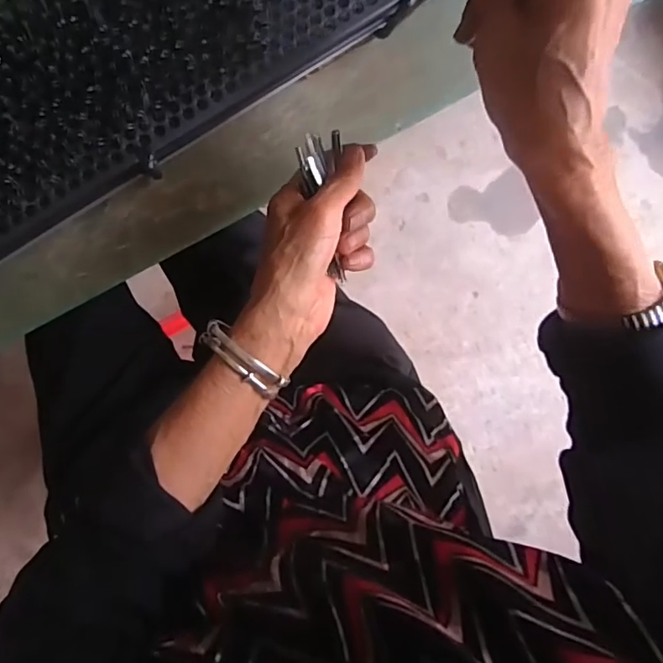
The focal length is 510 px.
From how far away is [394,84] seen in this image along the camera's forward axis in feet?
1.392

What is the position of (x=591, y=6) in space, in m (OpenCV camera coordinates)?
(0.115, -0.152, 0.247)

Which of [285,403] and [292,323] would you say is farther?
[285,403]

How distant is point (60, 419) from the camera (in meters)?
0.463

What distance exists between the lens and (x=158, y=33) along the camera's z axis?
302 mm

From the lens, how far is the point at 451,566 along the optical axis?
11.10 inches

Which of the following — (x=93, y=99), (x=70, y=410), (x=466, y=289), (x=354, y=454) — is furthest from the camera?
(x=466, y=289)

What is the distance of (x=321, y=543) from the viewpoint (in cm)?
31.2

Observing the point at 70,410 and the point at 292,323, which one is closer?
the point at 292,323

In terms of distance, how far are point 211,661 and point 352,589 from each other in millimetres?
78

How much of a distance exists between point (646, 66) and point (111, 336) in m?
1.225

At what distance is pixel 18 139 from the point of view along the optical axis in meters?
0.294

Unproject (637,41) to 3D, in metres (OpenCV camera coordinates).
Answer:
(0.608, -0.609, 1.136)

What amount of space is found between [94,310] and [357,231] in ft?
0.988

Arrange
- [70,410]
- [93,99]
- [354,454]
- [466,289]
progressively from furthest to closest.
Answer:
[466,289] → [70,410] → [354,454] → [93,99]

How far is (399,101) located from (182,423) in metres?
0.313

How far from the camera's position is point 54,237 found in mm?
380

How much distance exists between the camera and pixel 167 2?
0.980 feet

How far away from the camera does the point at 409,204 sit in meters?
1.089

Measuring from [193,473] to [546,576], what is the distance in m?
0.184

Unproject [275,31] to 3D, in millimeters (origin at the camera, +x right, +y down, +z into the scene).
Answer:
(-41, -213, 338)

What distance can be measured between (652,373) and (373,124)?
26.0 cm
